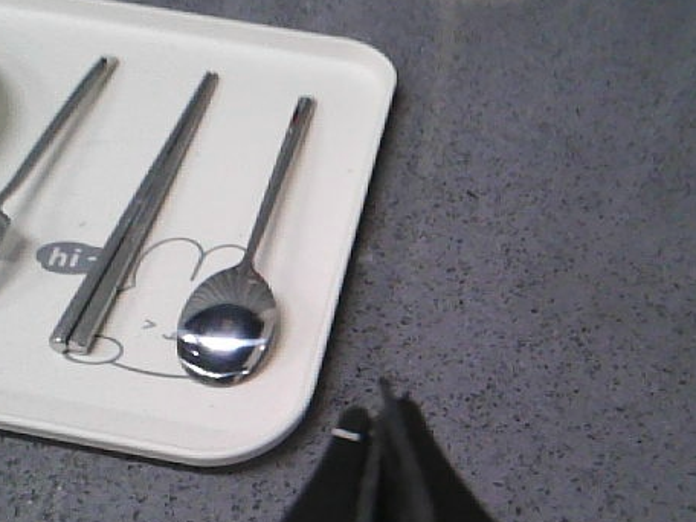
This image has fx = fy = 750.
Between the point at (295,19) and the point at (135,464), the one lying at greater depth is the point at (295,19).
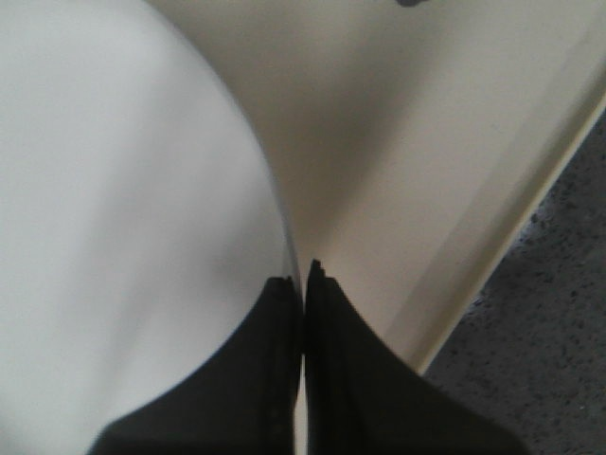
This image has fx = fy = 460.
Between the point at (312,168) and the point at (321,287), the one lying at greater depth is the point at (312,168).
